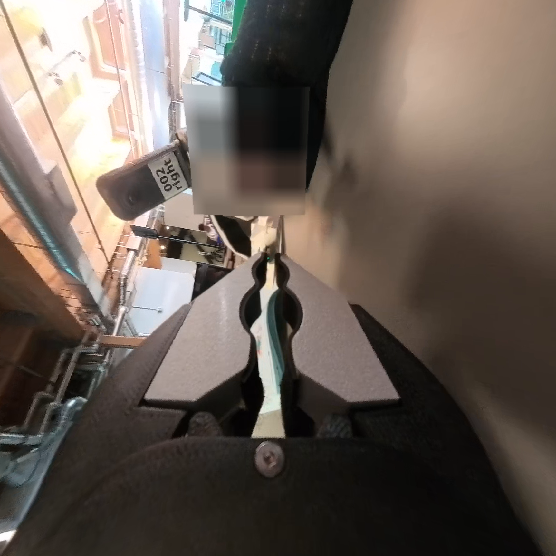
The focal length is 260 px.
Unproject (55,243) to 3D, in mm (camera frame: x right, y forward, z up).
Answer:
(-2614, 3003, 400)

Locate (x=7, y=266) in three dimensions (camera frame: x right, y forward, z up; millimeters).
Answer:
(-2848, 2674, 115)

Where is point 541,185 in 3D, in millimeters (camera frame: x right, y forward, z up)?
(71, 72, 25)

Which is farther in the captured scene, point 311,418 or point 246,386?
point 311,418

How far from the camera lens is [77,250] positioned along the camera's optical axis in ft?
11.116

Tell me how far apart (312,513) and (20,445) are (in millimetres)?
5152

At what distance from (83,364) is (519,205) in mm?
6044

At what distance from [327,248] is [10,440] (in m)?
4.566

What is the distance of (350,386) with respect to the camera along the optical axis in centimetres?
6.8

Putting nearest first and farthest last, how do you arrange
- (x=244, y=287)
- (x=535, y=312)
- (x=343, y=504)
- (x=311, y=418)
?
(x=343, y=504), (x=535, y=312), (x=244, y=287), (x=311, y=418)

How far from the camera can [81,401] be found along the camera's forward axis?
4119mm

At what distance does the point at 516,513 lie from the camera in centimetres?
6.6

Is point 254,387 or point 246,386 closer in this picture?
point 246,386

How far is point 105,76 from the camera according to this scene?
493.8cm

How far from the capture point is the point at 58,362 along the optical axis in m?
4.137

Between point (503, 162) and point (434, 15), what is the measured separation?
93 mm

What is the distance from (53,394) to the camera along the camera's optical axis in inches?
161.91

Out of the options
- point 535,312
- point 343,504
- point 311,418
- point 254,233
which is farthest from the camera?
point 311,418

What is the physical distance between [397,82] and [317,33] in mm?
126

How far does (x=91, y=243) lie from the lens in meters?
4.714

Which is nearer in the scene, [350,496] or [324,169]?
[350,496]

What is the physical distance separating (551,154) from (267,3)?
24.2cm

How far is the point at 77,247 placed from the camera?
11.082 ft
